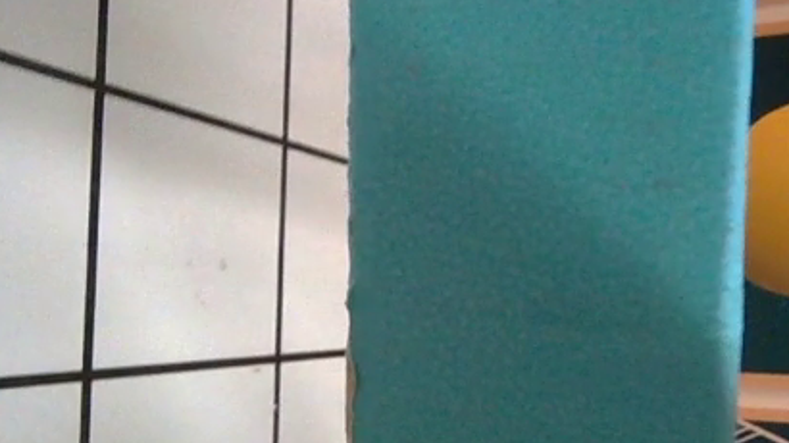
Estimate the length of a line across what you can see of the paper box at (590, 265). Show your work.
True span: about 3.0 cm
Opposite edges: (352, 264), (742, 266)
Span in pixels = sqrt((742 - 352)^2 + (266 - 264)^2) = 390 px
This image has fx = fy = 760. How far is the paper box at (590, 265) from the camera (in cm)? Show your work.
Distance = focal length * true span / span in pixels = 760 * 3.0 / 390 = 5.8 cm
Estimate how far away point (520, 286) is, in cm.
5.8
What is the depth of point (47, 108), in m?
0.245
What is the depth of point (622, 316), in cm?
5.7
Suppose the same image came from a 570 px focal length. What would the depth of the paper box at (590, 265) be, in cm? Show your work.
Distance = focal length * true span / span in pixels = 570 * 3.0 / 390 = 4.4 cm
